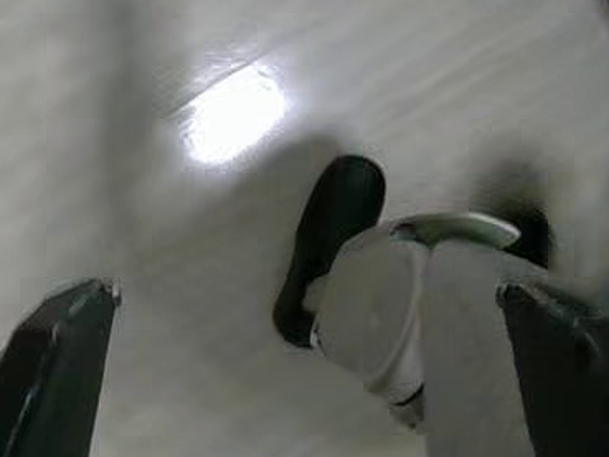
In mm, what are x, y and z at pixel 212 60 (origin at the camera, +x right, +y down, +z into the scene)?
(-86, -157, 611)

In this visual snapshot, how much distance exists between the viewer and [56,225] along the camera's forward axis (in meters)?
0.638

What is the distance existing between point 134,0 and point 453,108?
0.320 metres

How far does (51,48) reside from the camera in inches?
23.61

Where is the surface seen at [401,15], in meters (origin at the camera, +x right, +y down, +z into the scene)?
(0.092, -0.203, 0.635)

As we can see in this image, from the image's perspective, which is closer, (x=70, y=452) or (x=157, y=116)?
(x=70, y=452)

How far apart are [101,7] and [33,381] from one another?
0.589 meters

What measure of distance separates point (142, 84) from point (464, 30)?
311mm

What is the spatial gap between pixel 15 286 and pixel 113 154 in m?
0.164

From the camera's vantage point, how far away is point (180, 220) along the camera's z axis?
65.0 cm

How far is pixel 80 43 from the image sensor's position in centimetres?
60.2

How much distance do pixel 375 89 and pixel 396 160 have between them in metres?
0.074

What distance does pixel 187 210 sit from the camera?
2.133ft

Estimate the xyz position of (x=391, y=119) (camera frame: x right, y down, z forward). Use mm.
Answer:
(83, -106, 649)

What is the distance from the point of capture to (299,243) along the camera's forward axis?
1.960 feet

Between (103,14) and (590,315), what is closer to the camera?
(590,315)

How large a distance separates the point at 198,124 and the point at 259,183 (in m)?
0.084

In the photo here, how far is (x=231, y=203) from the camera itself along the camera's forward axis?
2.138 feet

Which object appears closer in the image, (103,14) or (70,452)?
(70,452)

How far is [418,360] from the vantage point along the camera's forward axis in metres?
0.294

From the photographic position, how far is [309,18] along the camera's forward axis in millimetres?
618
